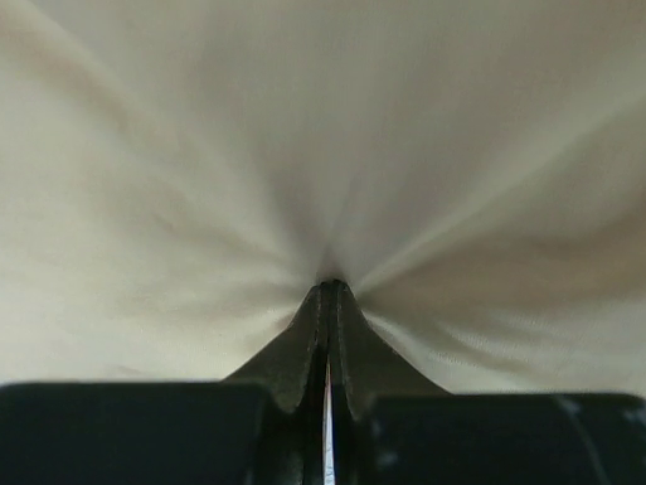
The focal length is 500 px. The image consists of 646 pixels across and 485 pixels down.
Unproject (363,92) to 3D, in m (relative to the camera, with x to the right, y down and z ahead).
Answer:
(0.009, -0.032, 0.106)

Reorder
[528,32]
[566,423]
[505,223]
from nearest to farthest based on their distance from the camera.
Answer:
[566,423]
[528,32]
[505,223]

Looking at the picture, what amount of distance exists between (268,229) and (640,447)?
0.109 meters

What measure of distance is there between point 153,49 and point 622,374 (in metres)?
0.164

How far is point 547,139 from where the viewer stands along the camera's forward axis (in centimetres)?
10.8

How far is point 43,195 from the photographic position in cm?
13.5

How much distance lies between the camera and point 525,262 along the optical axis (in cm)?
13.2

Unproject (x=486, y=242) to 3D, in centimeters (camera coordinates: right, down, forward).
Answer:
(4.3, 0.0, 12.8)

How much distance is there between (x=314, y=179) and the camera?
12.1 centimetres

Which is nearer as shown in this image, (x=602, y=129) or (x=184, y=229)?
(x=602, y=129)

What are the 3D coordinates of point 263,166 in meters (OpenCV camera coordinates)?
(-0.014, -0.018, 0.120)

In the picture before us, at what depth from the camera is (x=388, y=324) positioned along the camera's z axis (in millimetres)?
149

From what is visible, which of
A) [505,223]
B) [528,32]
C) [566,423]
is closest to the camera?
[566,423]

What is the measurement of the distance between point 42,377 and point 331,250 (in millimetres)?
123

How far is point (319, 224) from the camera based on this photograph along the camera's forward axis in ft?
0.424

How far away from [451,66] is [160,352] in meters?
0.131

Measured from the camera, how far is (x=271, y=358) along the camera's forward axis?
0.297ft

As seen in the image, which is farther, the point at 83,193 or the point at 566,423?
the point at 83,193

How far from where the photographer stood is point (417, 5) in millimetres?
93

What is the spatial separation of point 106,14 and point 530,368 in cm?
14.9

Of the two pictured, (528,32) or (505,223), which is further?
(505,223)

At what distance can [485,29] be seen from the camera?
95 mm

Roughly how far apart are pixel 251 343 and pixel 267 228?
4.7 centimetres
